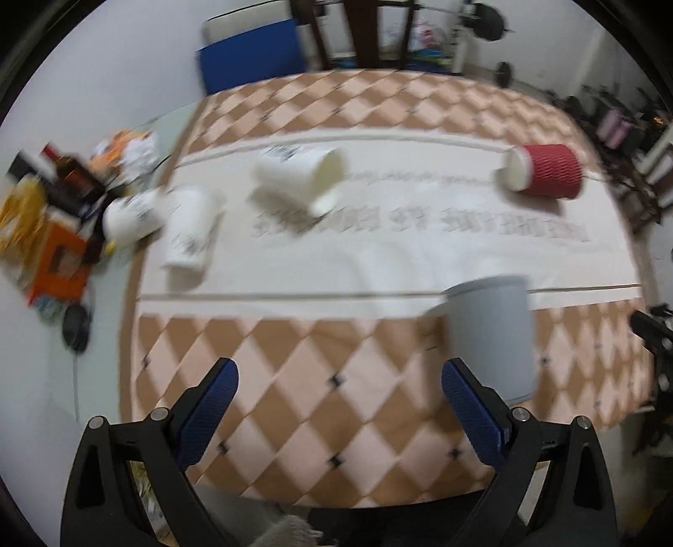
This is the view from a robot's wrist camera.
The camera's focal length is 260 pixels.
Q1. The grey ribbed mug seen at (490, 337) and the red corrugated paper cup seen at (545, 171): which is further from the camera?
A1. Seen from the camera, of the grey ribbed mug seen at (490, 337) and the red corrugated paper cup seen at (545, 171) the further one is the red corrugated paper cup.

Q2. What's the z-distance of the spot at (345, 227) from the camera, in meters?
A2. The range from the camera to the spot at (345, 227) is 0.281 meters.

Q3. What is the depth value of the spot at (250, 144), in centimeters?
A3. Along the camera's viewing axis, the spot at (250, 144) is 33.4 centimeters out.

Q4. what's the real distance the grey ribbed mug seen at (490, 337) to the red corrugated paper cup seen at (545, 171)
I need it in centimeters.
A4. Measured point to point, the grey ribbed mug seen at (490, 337) and the red corrugated paper cup seen at (545, 171) are 24.3 centimeters apart.

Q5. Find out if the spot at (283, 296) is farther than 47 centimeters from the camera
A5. no

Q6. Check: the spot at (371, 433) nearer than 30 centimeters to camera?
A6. yes

